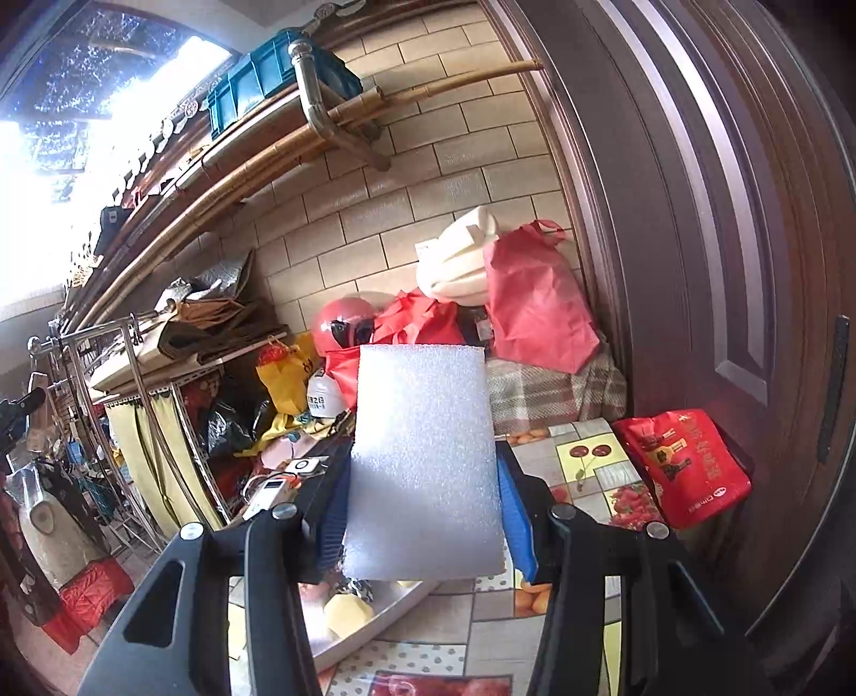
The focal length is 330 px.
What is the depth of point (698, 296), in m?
0.55
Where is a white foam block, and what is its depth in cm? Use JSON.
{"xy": [423, 504], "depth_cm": 9.5}
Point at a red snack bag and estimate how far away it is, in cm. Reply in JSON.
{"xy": [688, 462], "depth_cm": 52.6}
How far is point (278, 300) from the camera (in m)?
1.29
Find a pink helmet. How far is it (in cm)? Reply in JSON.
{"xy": [343, 322], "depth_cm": 100.7}
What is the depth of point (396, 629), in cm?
32.9
